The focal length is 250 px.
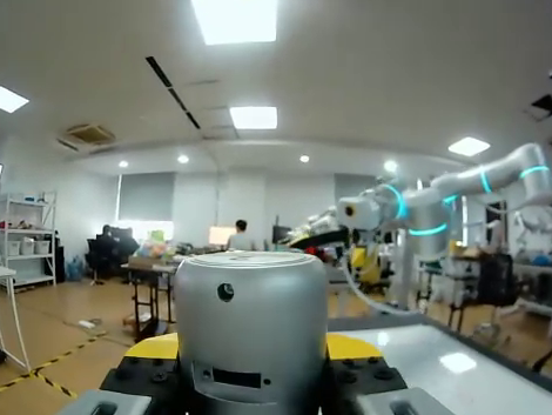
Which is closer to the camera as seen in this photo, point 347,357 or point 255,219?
point 347,357

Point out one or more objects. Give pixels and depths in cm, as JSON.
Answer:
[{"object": "probe", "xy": [253, 372], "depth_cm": 6.4}]

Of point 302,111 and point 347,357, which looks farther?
point 302,111

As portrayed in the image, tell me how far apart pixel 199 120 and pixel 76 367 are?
327.4 centimetres

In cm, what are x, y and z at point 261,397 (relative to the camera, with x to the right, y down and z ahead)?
(-0.4, 6.0, 6.2)

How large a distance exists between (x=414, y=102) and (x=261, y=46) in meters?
1.933

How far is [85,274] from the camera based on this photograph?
13.145 feet

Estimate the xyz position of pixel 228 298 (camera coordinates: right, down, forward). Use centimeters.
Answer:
(-1.4, 2.7, 6.9)

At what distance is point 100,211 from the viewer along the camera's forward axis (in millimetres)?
4700

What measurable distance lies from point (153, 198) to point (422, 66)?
524.4 centimetres

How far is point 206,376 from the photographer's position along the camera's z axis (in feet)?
0.214

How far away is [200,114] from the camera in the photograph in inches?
122.47

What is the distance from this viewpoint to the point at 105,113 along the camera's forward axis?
2.637 metres

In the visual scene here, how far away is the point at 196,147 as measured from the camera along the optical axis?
158.99 inches

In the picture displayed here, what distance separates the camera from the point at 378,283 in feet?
13.628

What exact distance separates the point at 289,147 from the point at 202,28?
2767mm

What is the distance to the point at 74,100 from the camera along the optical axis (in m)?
2.127

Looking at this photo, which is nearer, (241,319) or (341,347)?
(241,319)
